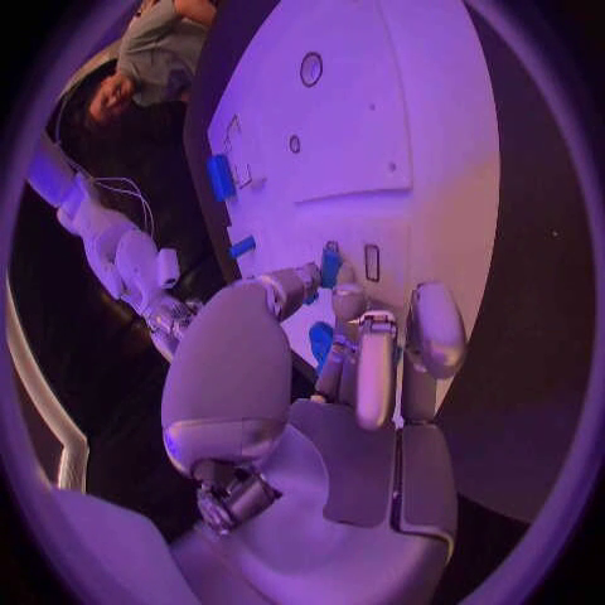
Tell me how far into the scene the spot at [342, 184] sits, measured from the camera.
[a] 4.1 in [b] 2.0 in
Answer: a
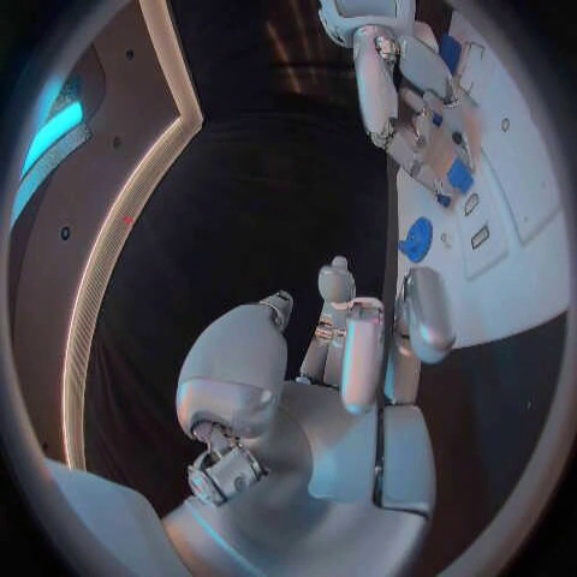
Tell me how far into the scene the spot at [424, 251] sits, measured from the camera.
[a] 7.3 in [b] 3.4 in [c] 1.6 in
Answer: a
